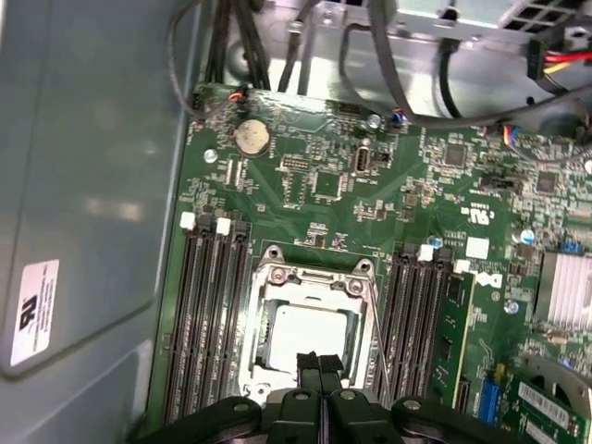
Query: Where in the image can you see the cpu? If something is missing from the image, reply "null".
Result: (310, 334)
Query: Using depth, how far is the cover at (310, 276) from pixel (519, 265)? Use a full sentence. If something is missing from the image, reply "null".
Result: The straight-line distance between the cover at (310, 276) and pixel (519, 265) is 128 millimeters.
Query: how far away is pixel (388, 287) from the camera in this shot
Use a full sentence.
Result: Measured from the camera, pixel (388, 287) is 220 millimeters away.
